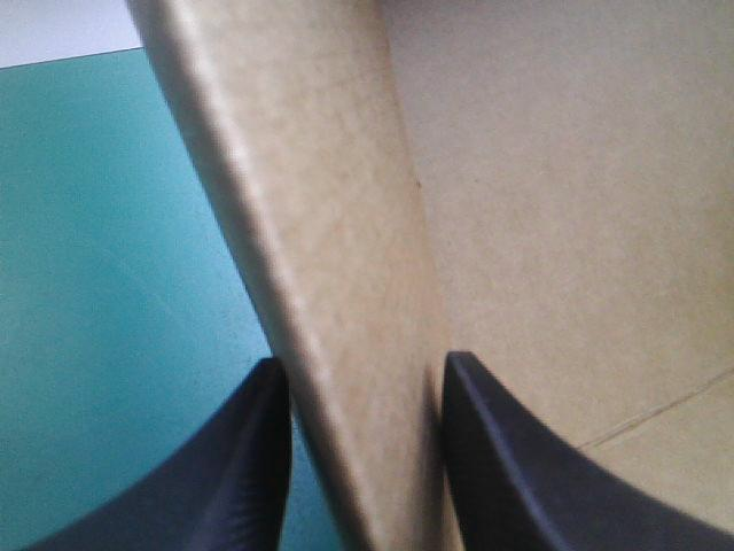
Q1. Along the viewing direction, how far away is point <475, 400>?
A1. 9.4 cm from the camera.

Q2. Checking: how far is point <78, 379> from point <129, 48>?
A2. roughly 31.3 cm

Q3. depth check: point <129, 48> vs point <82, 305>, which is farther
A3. Point <129, 48> is more distant.

